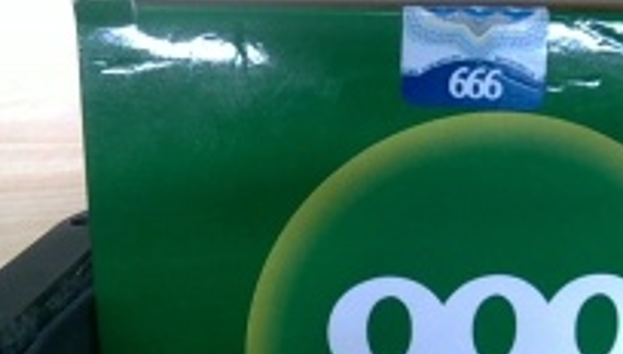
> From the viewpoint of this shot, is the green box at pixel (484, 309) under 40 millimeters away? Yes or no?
No.
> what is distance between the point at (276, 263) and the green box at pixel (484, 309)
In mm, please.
23 millimeters.
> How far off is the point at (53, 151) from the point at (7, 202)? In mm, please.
31 millimeters.
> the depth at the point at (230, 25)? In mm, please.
69 millimeters.
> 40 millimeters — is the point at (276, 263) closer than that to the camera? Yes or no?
No.
